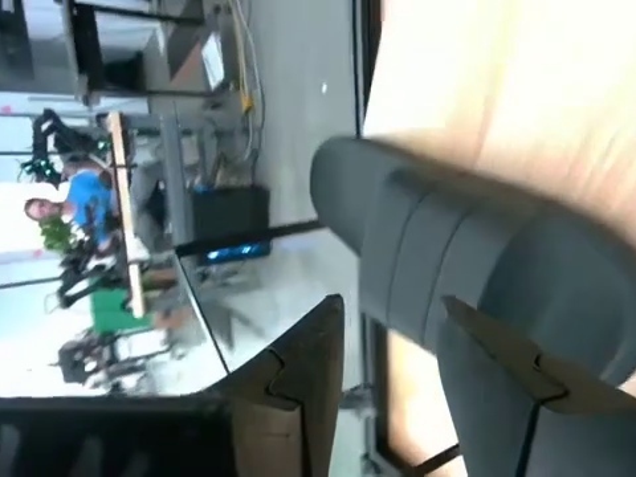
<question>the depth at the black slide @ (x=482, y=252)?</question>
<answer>roughly 0.6 ft</answer>
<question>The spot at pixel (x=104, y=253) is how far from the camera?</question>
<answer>roughly 10.8 ft</answer>
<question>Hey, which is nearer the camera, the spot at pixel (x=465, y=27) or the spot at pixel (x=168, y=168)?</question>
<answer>the spot at pixel (x=465, y=27)</answer>
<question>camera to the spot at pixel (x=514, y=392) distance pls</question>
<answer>roughly 0.2 ft</answer>
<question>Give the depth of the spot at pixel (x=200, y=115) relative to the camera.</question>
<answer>roughly 9.7 ft</answer>
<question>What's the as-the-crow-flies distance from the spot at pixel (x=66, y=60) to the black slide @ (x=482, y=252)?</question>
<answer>roughly 11.4 ft</answer>
